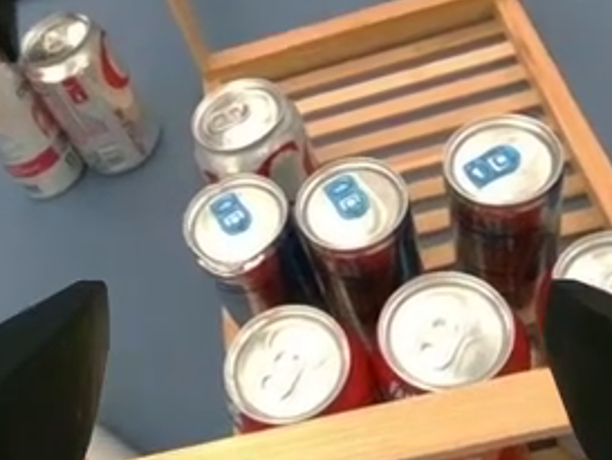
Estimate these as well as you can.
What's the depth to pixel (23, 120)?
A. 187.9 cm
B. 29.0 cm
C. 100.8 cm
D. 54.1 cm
D
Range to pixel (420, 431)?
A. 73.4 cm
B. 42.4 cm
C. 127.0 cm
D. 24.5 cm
D
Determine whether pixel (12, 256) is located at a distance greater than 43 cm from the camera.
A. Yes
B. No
A
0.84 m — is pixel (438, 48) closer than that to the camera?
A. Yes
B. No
A
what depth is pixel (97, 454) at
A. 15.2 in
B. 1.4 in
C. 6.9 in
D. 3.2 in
A
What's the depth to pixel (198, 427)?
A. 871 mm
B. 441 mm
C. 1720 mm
B
